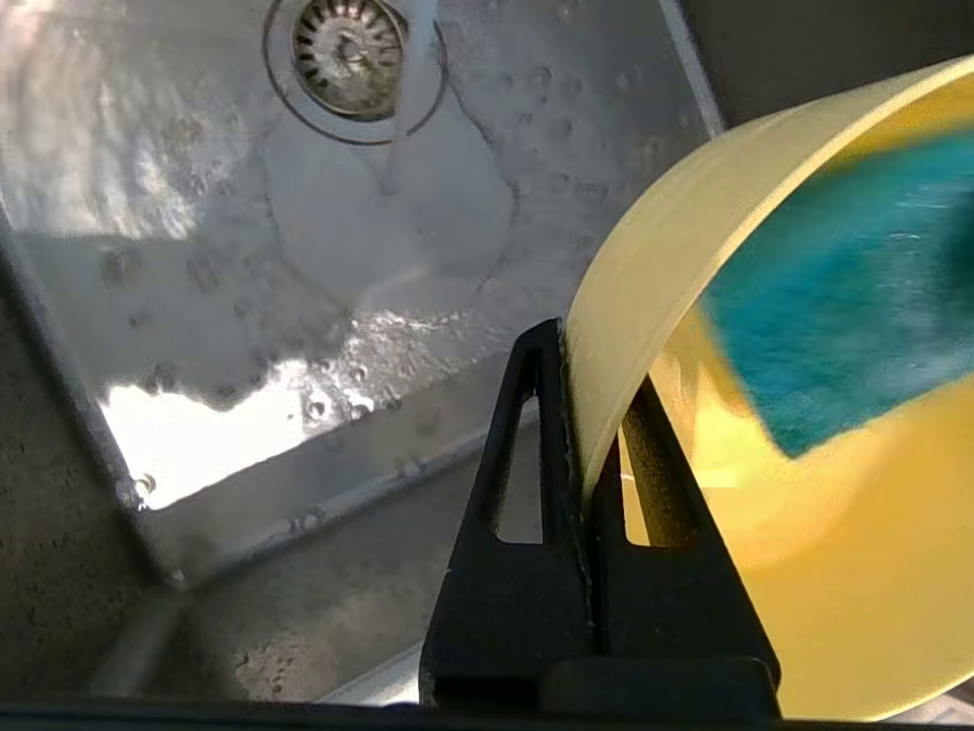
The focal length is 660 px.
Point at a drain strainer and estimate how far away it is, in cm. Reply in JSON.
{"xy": [349, 82], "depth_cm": 41.7}
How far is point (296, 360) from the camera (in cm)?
40.9
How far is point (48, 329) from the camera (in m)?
0.36
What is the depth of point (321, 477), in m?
0.41
